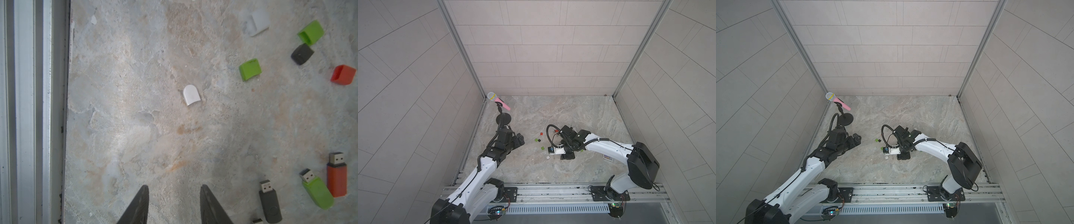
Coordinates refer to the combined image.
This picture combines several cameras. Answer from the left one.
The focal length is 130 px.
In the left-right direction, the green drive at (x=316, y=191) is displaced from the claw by 180 mm right.
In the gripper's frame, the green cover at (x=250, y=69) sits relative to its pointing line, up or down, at 71 mm up.
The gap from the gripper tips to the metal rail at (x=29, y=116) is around 184 mm.
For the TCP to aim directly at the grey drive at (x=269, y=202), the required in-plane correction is 121 mm right and 71 mm down.
